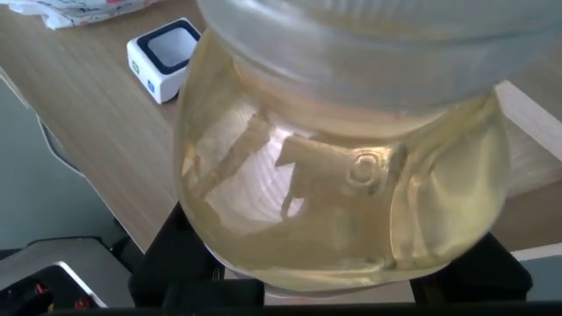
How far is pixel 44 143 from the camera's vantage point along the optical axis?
1.069 metres

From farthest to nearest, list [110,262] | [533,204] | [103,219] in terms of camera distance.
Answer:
[103,219] → [110,262] → [533,204]

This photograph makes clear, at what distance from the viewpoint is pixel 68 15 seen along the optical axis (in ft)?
1.504

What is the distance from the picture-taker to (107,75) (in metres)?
0.463

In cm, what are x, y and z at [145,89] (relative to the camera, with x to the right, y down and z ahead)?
(-22.0, -11.1, 46.9)

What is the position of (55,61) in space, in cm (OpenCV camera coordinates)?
(-35.4, -15.3, 45.0)

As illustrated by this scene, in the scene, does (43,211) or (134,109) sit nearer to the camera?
(134,109)

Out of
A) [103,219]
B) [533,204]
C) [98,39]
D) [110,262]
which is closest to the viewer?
[533,204]

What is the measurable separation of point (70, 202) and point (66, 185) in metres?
0.069

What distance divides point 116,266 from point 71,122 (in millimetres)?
575

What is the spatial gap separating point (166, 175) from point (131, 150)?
64mm

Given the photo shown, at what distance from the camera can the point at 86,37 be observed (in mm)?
486

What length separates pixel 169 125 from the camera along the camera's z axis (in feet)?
1.484

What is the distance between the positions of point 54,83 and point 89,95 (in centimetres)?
5.1

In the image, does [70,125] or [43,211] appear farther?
[43,211]

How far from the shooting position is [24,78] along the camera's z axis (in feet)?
1.384

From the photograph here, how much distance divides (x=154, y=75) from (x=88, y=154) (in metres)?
0.145

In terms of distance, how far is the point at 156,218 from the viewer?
0.384 metres

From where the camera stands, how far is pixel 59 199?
98.9 centimetres

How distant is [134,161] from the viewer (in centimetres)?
41.1

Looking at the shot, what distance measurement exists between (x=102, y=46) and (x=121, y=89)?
9.8 cm

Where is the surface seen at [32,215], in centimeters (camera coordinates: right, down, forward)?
(-82.3, 19.3, 94.6)

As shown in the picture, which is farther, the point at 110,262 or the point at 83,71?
the point at 110,262
